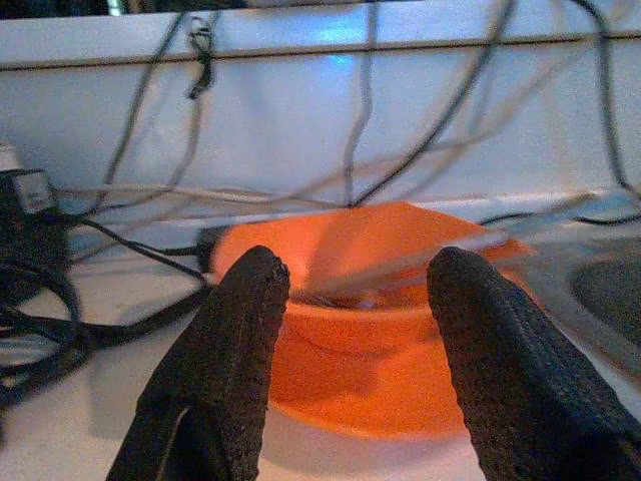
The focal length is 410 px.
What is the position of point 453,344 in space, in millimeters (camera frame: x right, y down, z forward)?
(29, 23, 91)

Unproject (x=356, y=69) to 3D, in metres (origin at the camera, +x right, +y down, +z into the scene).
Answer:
(0.031, -0.171, 0.394)

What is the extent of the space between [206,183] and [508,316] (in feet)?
1.291

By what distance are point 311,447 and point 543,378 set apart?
0.500ft

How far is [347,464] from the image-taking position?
0.581 feet

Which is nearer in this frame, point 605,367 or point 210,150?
point 605,367

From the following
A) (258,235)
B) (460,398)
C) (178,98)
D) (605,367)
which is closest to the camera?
(460,398)

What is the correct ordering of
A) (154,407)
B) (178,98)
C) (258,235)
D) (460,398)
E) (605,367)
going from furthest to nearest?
(178,98), (258,235), (605,367), (460,398), (154,407)

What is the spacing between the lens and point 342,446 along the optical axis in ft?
0.611

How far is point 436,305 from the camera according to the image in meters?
0.104

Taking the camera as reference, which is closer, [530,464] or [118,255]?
[530,464]

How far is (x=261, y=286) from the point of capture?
0.277ft

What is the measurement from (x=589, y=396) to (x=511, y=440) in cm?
1.5

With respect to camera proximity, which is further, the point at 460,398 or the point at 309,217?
the point at 309,217

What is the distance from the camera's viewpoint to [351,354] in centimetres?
24.4

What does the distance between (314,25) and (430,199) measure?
0.707 ft

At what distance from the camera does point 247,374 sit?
69 mm

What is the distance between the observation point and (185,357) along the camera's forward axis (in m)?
0.066

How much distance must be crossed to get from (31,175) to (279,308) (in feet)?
1.220

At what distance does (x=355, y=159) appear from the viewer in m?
0.420

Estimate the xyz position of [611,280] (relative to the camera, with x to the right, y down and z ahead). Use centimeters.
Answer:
(27.7, 3.5, 38.5)

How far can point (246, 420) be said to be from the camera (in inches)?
2.71

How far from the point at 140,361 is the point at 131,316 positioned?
2.74 inches
